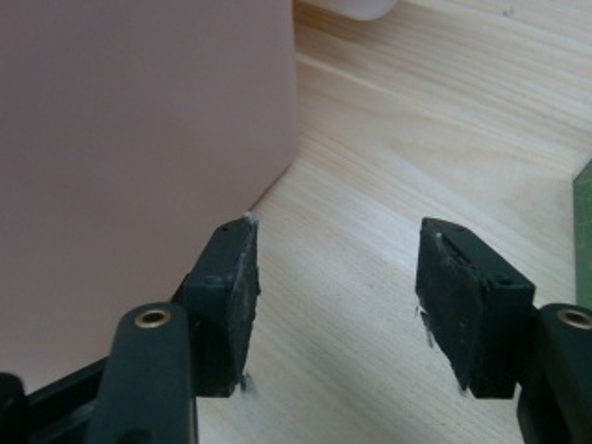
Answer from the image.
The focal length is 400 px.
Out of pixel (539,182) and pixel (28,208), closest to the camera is pixel (28,208).
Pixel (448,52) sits 0.221 metres from the camera.
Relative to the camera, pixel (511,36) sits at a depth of 0.224 metres.
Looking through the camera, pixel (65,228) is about 0.101 metres away.
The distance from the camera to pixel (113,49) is 0.089 metres.
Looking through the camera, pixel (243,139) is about 0.144 metres away.
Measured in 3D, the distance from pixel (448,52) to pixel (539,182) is 0.093 metres.
